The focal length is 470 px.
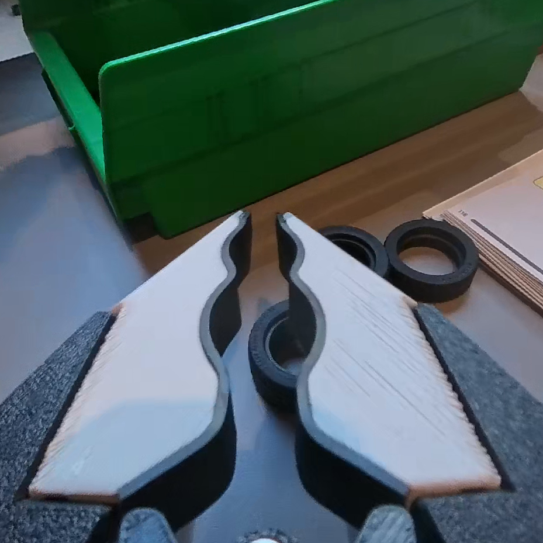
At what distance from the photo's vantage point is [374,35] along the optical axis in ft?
0.718

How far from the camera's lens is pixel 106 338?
8.8cm

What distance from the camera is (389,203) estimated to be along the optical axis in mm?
261

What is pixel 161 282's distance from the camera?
0.104 metres

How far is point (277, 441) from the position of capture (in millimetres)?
181

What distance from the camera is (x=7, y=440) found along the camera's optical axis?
70mm

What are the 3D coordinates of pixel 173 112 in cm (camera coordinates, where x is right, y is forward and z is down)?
(-4.1, 19.6, -6.7)

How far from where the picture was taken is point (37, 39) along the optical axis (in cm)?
31.1

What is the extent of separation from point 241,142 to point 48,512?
0.192 meters

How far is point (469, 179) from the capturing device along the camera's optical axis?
0.269 m

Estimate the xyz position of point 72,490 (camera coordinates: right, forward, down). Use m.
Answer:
(-0.027, 0.064, 0.029)

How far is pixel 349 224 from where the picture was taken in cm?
25.3

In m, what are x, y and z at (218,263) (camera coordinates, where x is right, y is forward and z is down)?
(-0.012, 0.110, -0.002)
